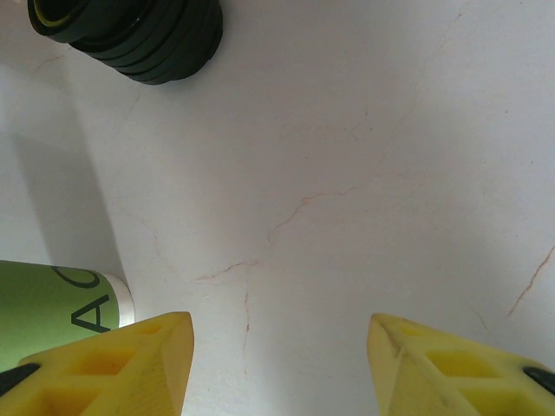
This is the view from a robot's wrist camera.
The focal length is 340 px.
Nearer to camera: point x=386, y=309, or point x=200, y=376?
point x=386, y=309

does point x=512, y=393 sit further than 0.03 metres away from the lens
yes

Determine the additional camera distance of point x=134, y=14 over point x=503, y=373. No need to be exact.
approximately 0.12 metres

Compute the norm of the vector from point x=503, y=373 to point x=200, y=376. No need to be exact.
approximately 0.17 metres

